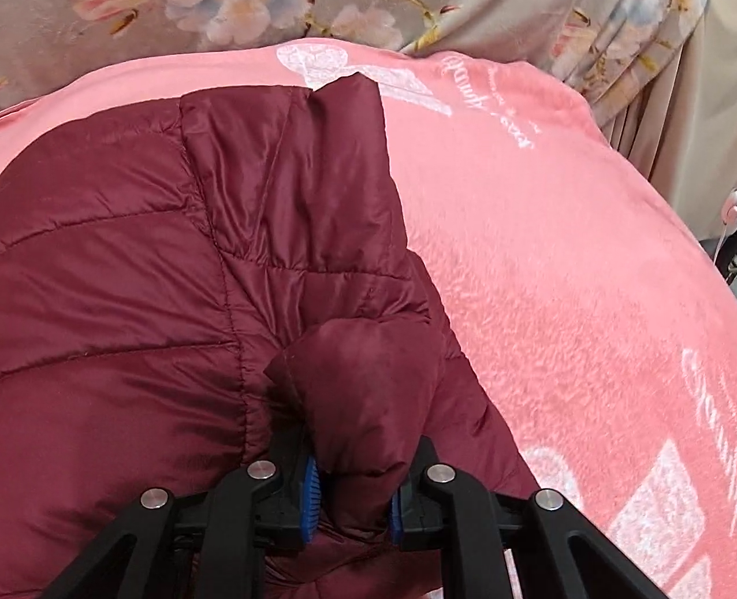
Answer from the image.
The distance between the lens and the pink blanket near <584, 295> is 24.1 centimetres.
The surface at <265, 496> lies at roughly 6.7 centimetres from the camera.
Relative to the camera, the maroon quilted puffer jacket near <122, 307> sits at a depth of 11.1 centimetres.
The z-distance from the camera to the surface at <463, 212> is 27.5 centimetres.
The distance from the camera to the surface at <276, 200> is 12.7 centimetres.
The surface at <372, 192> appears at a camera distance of 12.1 centimetres.
